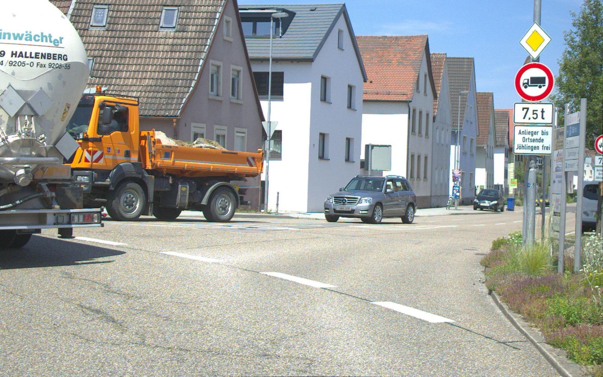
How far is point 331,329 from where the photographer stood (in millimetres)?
9900

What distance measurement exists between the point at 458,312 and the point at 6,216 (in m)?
5.92

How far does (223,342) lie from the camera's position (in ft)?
29.9

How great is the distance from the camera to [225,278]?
13625mm

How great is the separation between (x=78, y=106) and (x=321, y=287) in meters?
4.22

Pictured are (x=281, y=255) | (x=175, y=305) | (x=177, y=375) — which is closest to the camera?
(x=177, y=375)

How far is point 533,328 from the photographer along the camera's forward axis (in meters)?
9.95

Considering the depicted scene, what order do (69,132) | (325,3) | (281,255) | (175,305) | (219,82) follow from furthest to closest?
(325,3) → (219,82) → (281,255) → (69,132) → (175,305)

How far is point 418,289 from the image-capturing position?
1347 cm

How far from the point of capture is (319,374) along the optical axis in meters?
7.86

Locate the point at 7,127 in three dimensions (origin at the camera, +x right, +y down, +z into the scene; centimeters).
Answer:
(-371, -73, 1367)

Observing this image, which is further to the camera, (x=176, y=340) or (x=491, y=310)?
(x=491, y=310)

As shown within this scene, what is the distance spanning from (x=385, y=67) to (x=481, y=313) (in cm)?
5858

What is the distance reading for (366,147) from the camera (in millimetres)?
56707

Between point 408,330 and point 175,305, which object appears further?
point 175,305

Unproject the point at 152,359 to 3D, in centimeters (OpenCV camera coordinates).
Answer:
(-115, 135, 839)

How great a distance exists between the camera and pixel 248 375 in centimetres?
779

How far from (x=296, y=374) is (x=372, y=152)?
6007 cm

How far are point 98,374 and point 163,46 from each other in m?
32.7

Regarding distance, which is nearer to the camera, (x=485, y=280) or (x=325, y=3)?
(x=485, y=280)

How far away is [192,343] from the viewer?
29.6 feet

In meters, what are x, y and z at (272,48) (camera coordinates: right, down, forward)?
(-1.26, -6.23, 49.51)

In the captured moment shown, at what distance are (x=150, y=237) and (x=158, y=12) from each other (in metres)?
22.4
